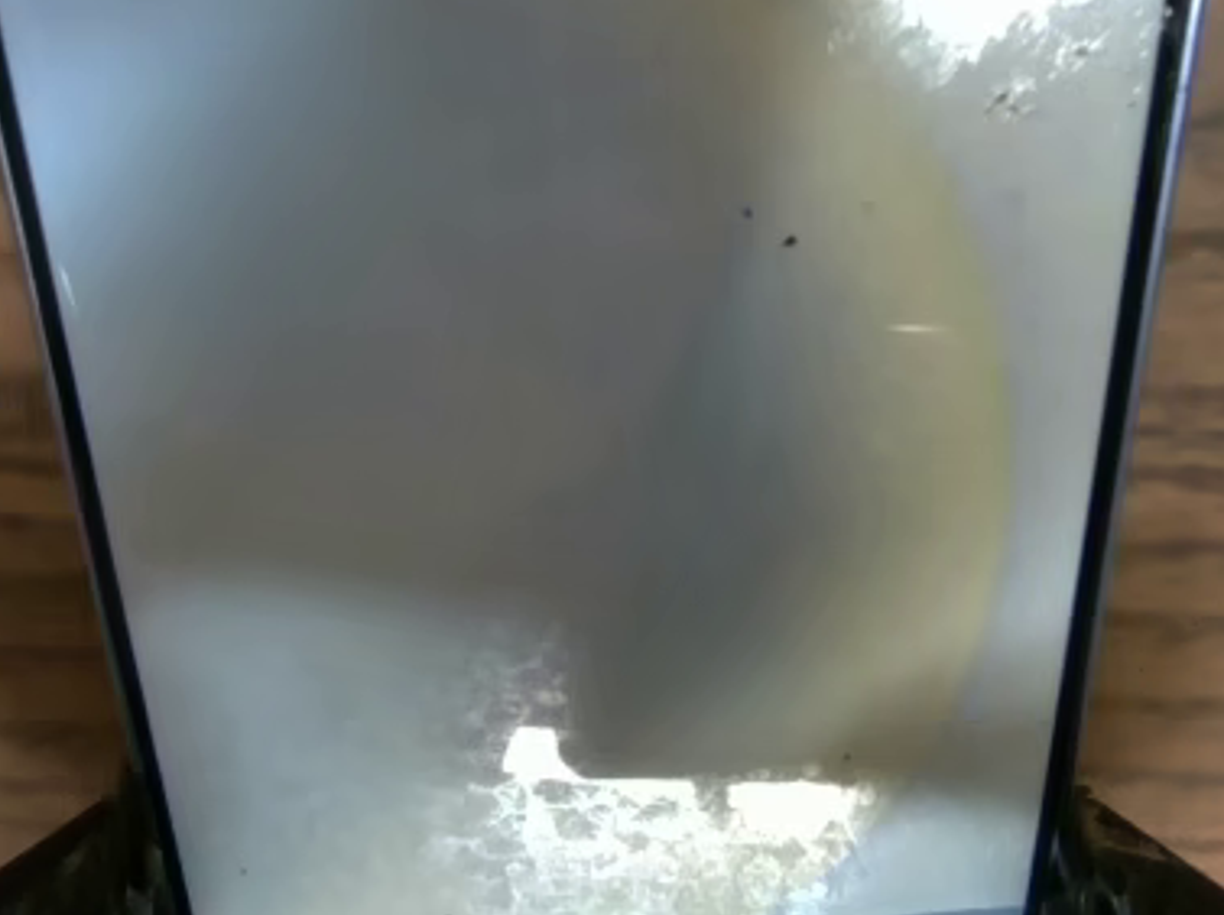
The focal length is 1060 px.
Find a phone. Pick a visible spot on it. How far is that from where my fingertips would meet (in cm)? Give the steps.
Where the fingertips would meet: at (612, 849), depth ~ 9.5 cm
Phone: at (595, 212), depth ~ 7.1 cm
Forward = object depth - fingertip depth = 7.1 - 9.5 = -2.4 cm
Right of the fingertips ~ -0.1 cm
Down from the fingertips ~ -5.2 cm
Total distance = sqrt(forward**2 + right**2 + down**2) = sqrt((-2.4)**2 + (-0.1)**2 + (-5.2)**2) = 5.7 cm
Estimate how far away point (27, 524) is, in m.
0.09
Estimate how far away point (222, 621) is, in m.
0.08
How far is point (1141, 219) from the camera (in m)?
0.07
